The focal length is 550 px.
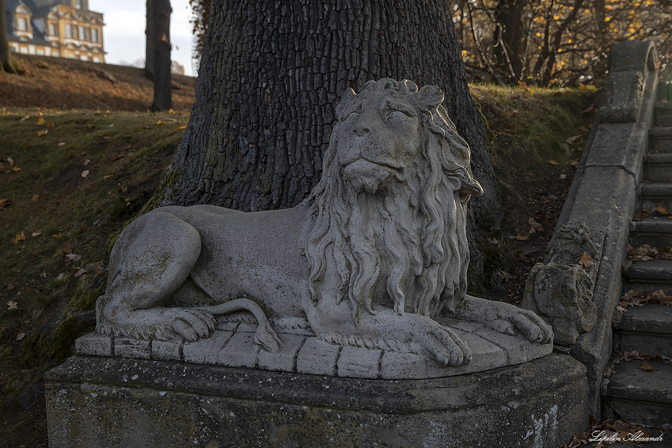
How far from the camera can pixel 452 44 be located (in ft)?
16.9

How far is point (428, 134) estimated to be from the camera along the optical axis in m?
2.86

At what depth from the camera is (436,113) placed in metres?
2.92

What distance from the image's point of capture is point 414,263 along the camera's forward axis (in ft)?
9.38

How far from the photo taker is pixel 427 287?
2.91m

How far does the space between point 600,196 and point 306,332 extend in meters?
3.01

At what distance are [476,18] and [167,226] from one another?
40.9 ft

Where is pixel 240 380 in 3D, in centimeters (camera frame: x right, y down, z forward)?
(-48, 79, 279)

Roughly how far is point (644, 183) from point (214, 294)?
446cm

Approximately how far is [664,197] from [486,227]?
5.46 ft

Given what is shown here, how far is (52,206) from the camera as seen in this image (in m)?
6.46

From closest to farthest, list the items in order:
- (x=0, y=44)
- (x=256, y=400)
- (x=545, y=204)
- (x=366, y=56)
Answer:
(x=256, y=400) < (x=366, y=56) < (x=545, y=204) < (x=0, y=44)

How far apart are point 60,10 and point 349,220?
251 feet

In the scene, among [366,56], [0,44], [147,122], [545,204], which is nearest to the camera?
[366,56]

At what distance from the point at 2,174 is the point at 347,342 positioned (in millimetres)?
6481

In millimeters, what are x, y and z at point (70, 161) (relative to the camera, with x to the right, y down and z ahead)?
(-3540, -838, 7355)

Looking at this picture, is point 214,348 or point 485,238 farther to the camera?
point 485,238

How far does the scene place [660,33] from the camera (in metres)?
10.4

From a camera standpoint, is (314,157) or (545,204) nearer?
(314,157)

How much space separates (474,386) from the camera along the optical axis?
2.67m

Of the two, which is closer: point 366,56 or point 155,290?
point 155,290

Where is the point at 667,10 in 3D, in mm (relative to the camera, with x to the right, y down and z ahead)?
(6484, -4182, 10797)

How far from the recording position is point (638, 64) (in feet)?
20.9
